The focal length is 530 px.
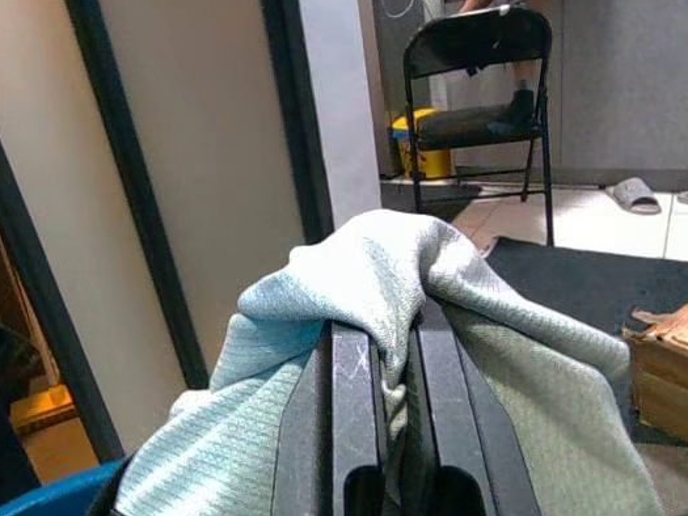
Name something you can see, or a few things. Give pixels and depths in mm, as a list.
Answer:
- pale green cloth (295, 355): 106 mm

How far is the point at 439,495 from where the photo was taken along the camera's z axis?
73 millimetres

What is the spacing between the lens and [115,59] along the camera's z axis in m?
0.816

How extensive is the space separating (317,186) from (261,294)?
37.46 inches

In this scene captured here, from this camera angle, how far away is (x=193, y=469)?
0.329ft

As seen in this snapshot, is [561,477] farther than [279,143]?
No

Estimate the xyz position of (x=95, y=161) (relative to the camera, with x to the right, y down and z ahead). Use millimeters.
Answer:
(-388, -150, 803)

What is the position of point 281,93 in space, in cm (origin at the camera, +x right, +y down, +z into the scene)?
(-11.7, -30.6, 96.8)

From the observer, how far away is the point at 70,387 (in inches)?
28.02

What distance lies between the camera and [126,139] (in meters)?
0.849

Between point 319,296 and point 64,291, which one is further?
point 64,291

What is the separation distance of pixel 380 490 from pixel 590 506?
0.057 meters

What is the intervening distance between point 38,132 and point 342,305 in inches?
28.87

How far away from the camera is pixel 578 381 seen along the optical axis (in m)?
0.110

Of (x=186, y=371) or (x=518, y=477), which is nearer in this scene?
(x=518, y=477)

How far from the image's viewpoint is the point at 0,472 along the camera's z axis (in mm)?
383

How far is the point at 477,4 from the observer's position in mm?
1547

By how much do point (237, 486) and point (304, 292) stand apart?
36 mm
